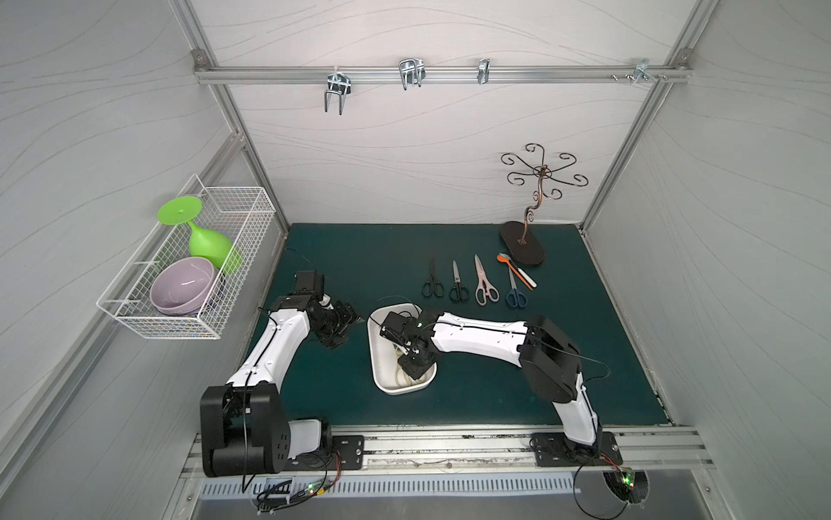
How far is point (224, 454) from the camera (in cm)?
41.4
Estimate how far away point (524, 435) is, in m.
0.791
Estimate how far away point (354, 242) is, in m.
1.253
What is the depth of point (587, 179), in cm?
90.8
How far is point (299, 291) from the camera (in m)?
0.686
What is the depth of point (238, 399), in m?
0.445
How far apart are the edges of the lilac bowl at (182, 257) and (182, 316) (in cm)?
12.3
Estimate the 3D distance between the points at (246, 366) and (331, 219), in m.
0.846
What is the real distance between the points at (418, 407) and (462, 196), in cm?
75.4
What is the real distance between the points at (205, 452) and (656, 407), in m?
1.004
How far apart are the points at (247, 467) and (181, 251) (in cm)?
50.3
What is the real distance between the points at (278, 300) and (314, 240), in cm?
66.2
